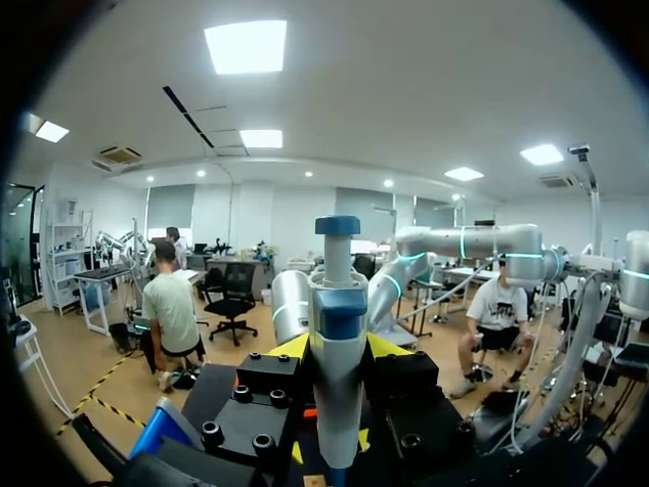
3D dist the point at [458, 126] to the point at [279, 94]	2.04 m
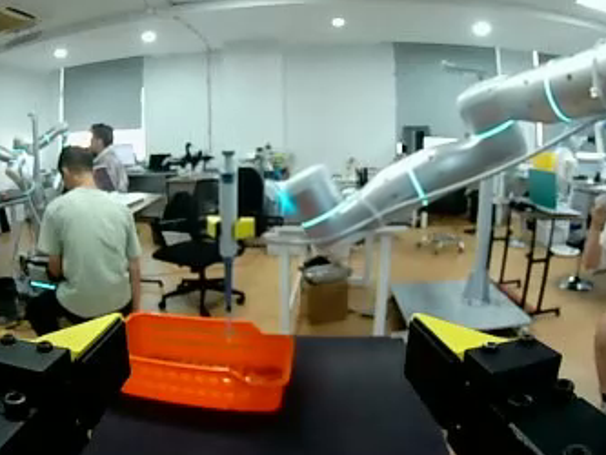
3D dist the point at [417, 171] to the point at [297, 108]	4.72 m
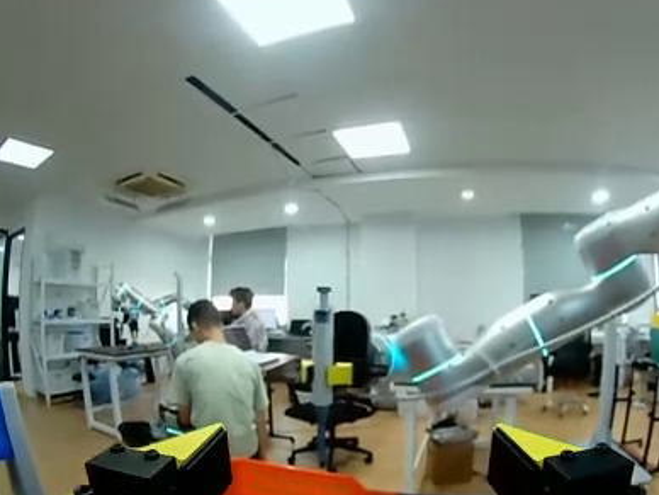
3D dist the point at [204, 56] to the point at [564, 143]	3.13 m
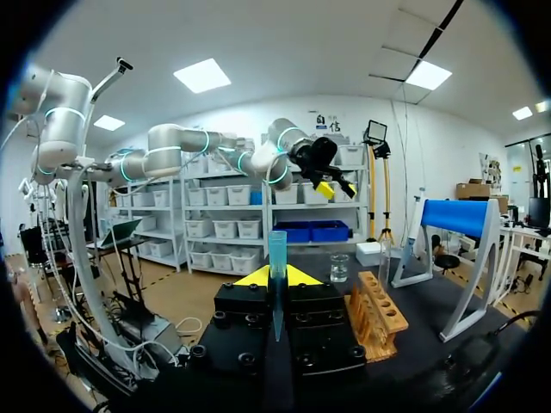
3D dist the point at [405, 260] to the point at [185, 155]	2.69 m
